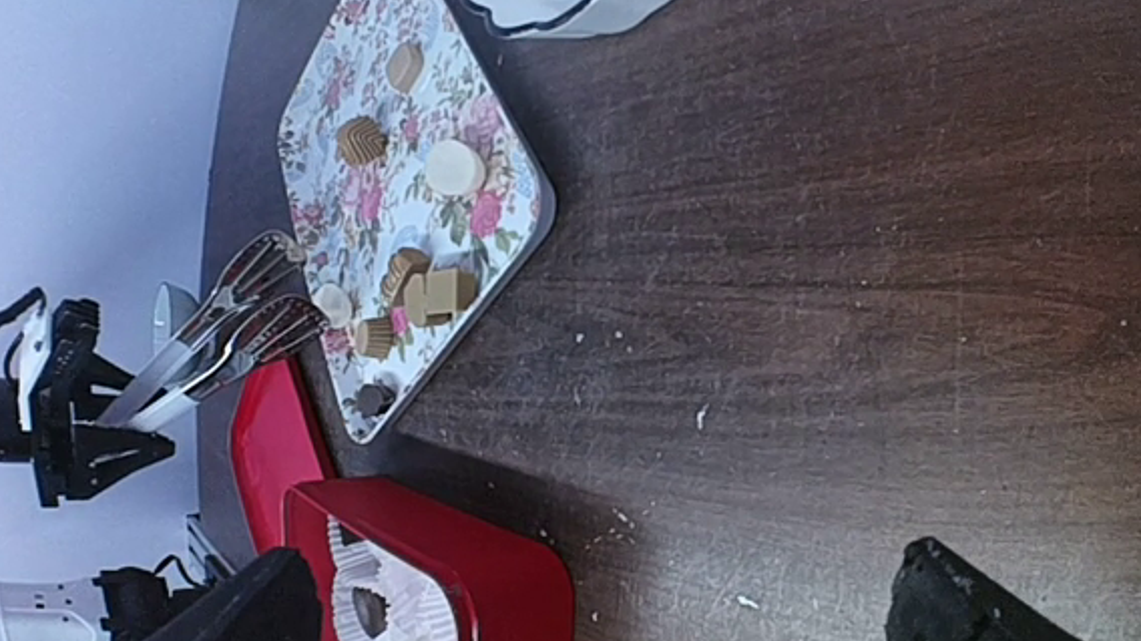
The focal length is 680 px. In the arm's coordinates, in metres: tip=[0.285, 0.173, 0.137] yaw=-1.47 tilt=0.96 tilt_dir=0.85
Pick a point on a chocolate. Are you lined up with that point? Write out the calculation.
Chocolate: at (422, 276)
Going straight down, the gripper lands at: (900, 476)
Gap right in the image: about -0.219 m
Gap up in the image: about 0.088 m
Image right, in the arm's axes = (cos(yaw), sin(yaw)) = (cos(-1.47), sin(-1.47)) = (0.101, -0.995)
Image up, in the arm's axes = (-sin(yaw), cos(yaw)) = (0.995, 0.101)
Move = gap right * image right + gap up * image up = -0.219 * (0.101, -0.995) + 0.088 * (0.995, 0.101) = (0.065, 0.227) m
Target = tip + move = (0.285, 0.173) + (0.065, 0.227) = (0.350, 0.400) m
Distance to move = sqrt(0.065^2 + 0.227^2) = 0.236 m
Lined up (within 0.02 m)? 0.236 >= 0.02, so no
